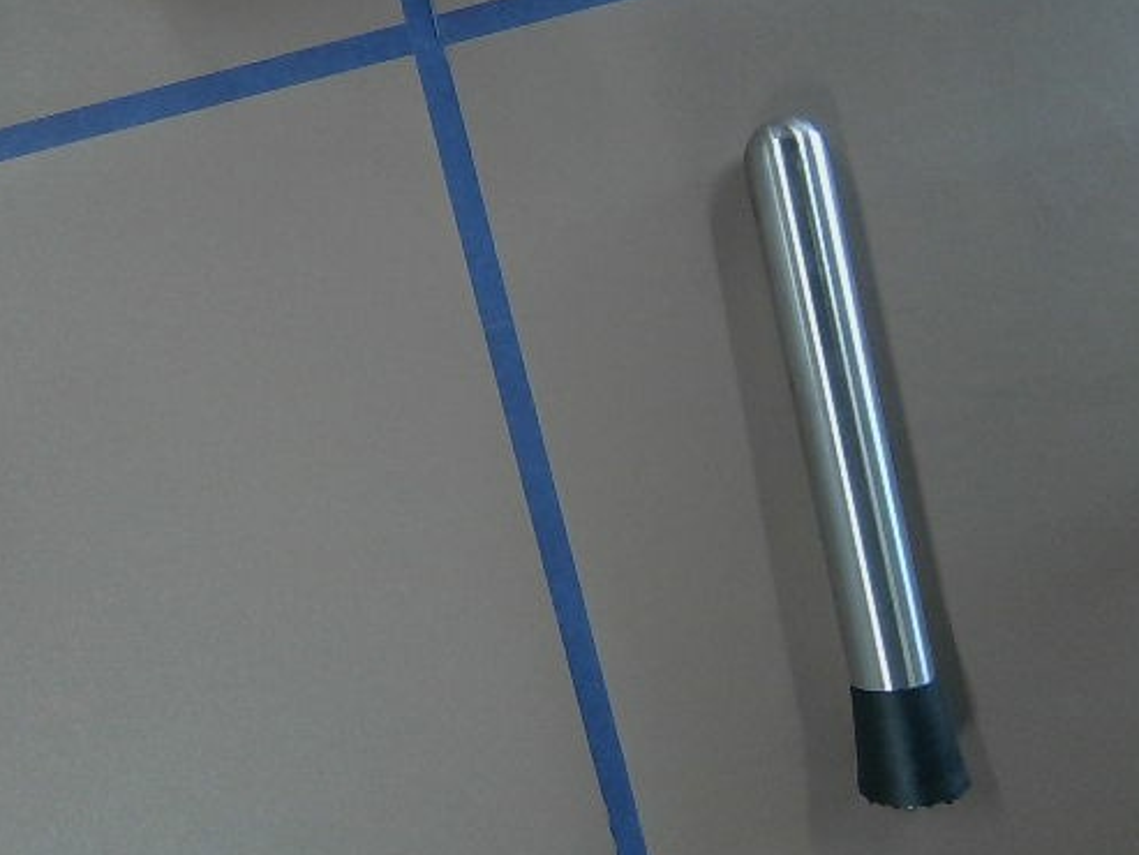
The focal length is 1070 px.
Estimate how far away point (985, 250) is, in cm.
33.7
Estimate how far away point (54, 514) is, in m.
0.34
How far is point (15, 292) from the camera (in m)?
0.34
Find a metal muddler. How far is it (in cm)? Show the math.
Location: (909, 756)
Edge pixels: (769, 125), (918, 804)
Apparent size = sqrt((918 - 769)^2 + (804 - 125)^2) = 695 px
Actual size: about 21.0 cm
Distance from the camera = focal length * actual size / apparent size = 1070 * 21.0 / 695 = 32.3 cm
